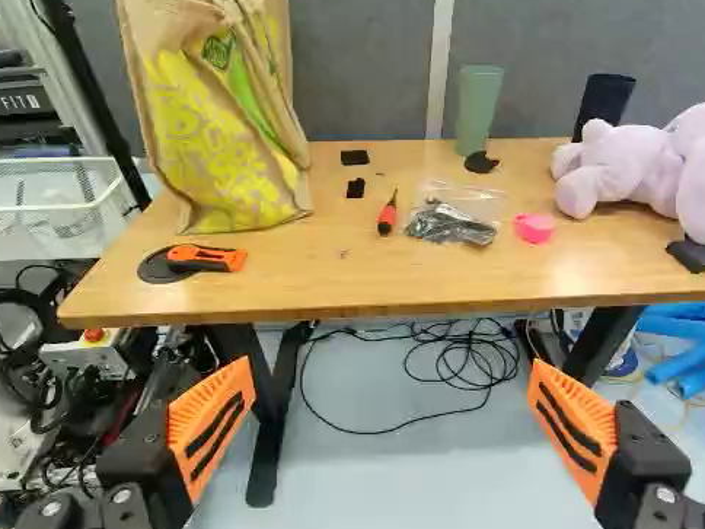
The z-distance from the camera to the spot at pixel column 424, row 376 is one thousand sixty-four millimetres.
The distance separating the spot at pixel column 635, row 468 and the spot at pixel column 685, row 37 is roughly one thousand one hundred seventy-seven millimetres.
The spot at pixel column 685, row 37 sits eight hundred five millimetres from the camera.
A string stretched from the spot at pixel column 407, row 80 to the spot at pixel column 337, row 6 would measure two hundred four millimetres.
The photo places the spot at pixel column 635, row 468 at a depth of ninety-six millimetres.
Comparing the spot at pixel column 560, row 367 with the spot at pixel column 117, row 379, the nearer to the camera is the spot at pixel column 117, row 379.
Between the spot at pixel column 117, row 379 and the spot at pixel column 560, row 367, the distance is one thousand one hundred sixteen millimetres.
